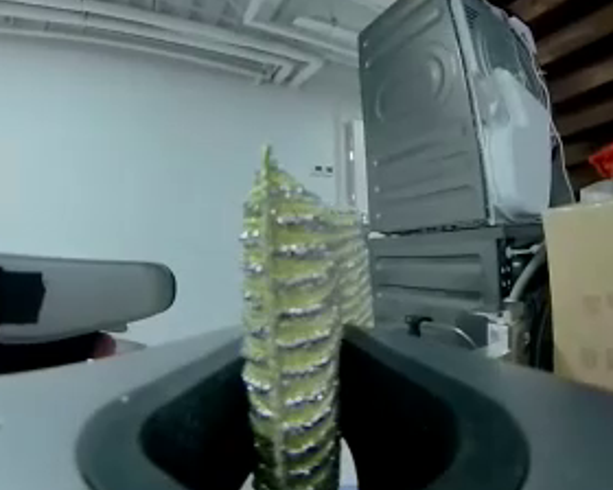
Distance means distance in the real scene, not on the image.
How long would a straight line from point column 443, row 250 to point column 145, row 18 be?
86.1 in

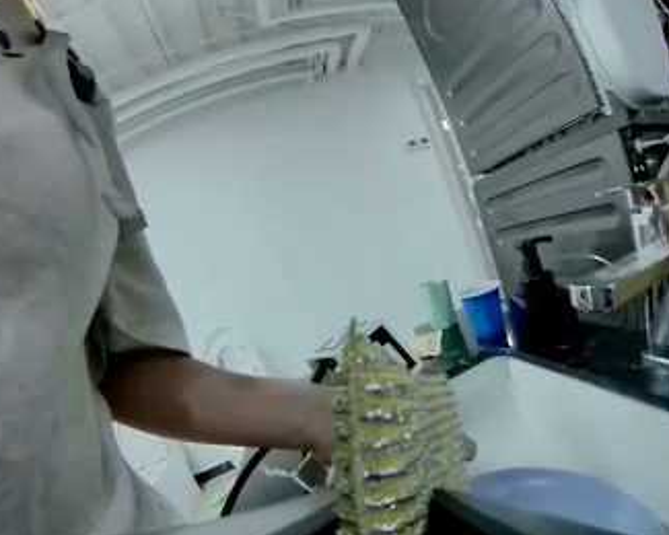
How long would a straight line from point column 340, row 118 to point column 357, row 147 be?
10.3 in

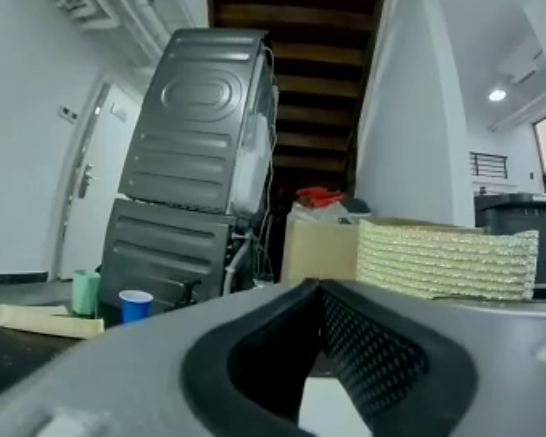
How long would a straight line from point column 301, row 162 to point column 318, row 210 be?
66.4 in

